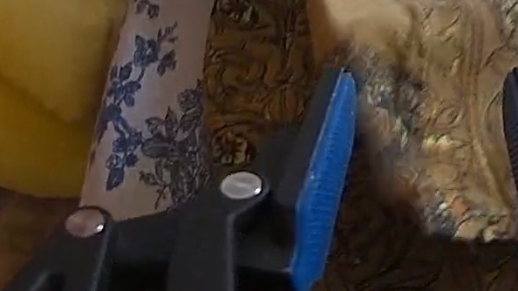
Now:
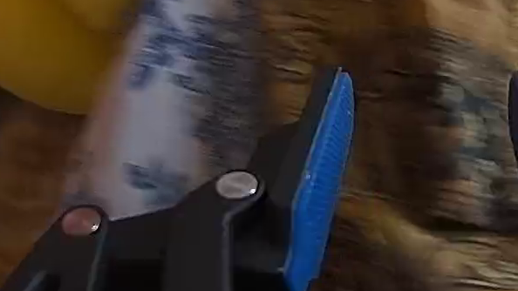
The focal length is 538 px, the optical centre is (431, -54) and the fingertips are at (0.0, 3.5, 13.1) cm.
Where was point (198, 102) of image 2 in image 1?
[162, 194]
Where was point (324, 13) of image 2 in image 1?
[257, 106]
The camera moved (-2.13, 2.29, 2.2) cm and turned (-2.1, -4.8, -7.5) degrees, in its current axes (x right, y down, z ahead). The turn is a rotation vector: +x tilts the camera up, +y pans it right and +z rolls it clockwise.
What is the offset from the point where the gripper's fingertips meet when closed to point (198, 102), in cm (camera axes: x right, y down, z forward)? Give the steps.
Match in image 1: (162, 194)
Lens distortion: too large to triangulate
Estimated depth: about 15.3 cm
Right of the camera: about -7.4 cm
Down from the camera: about 4.9 cm
Offset = (right, down, depth) - fingertips = (-7.4, 4.9, 15.3) - (0.0, 3.5, 13.1) = (-7.4, 1.4, 2.2) cm
Between the fingers? no
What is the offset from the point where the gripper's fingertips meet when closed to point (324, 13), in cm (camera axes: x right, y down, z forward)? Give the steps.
Match in image 1: (257, 106)
Lens distortion: too large to triangulate
Estimated depth: about 17.2 cm
Right of the camera = (x - centre x) * depth / focal length = (324 - 431) * 17.2 / 538 = -3.4 cm
Down from the camera = (y - centre y) * depth / focal length = (13 - (-54)) * 17.2 / 538 = 2.1 cm
Offset = (right, down, depth) - fingertips = (-3.4, 2.1, 17.2) - (0.0, 3.5, 13.1) = (-3.4, -1.4, 4.1) cm
Between the fingers? no
